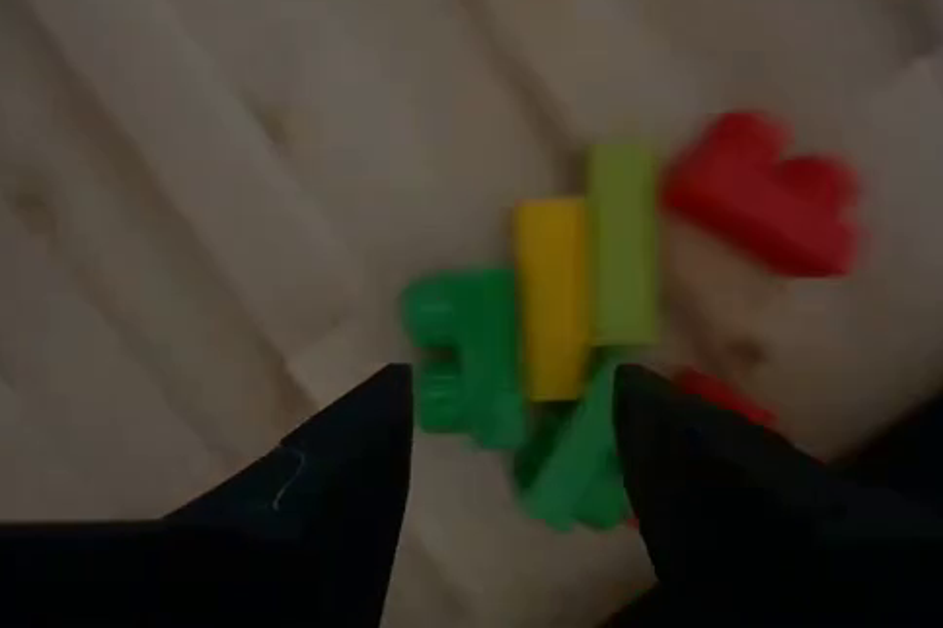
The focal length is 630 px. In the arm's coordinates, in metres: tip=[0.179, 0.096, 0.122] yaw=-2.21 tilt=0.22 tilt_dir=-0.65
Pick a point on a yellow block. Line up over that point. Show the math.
Yellow block: at (550, 295)
Where the gripper would land: (487, 289)
Error right in the image ≈ 0.022 m
Error up in the image ≈ -0.003 m
Image right, in the arm's axes = (cos(yaw), sin(yaw)) = (cos(-2.21), sin(-2.21)) = (-0.597, -0.803)
Image up, in the arm's axes = (-sin(yaw), cos(yaw)) = (0.803, -0.597)
Move = error right * image right + error up * image up = 0.022 * (-0.597, -0.803) + (-0.003) * (0.803, -0.597) = (-0.016, -0.016) m
New position = tip + move = (0.179, 0.096) + (-0.016, -0.016) = (0.163, 0.080) m
Distance to move = sqrt((-0.016)^2 + (-0.016)^2) = 0.023 m
Lined up before moving (within 0.02 m)? 0.023 >= 0.02, so no
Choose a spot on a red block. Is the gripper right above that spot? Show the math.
Red block: at (764, 188)
Where the gripper would land: (487, 289)
Error right in the image ≈ 0.092 m
Error up in the image ≈ 0.035 m
Image right, in the arm's axes = (cos(yaw), sin(yaw)) = (cos(-2.21), sin(-2.21)) = (-0.597, -0.803)
Image up, in the arm's axes = (-sin(yaw), cos(yaw)) = (0.803, -0.597)
Move = error right * image right + error up * image up = 0.092 * (-0.597, -0.803) + 0.035 * (0.803, -0.597) = (-0.027, -0.095) m
New position = tip + move = (0.179, 0.096) + (-0.027, -0.095) = (0.152, 0.001) m
Distance to move = sqrt((-0.027)^2 + (-0.095)^2) = 0.099 m
Lined up (within 0.02 m)? 0.099 >= 0.02, so no
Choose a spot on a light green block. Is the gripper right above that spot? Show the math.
Light green block: at (624, 238)
Where the gripper would land: (487, 289)
Error right in the image ≈ 0.050 m
Error up in the image ≈ 0.017 m
Image right, in the arm's axes = (cos(yaw), sin(yaw)) = (cos(-2.21), sin(-2.21)) = (-0.597, -0.803)
Image up, in the arm's axes = (-sin(yaw), cos(yaw)) = (0.803, -0.597)
Move = error right * image right + error up * image up = 0.050 * (-0.597, -0.803) + 0.017 * (0.803, -0.597) = (-0.016, -0.050) m
New position = tip + move = (0.179, 0.096) + (-0.016, -0.050) = (0.163, 0.046) m
Distance to move = sqrt((-0.016)^2 + (-0.050)^2) = 0.052 m
Lined up (within 0.02 m)? 0.052 >= 0.02, so no
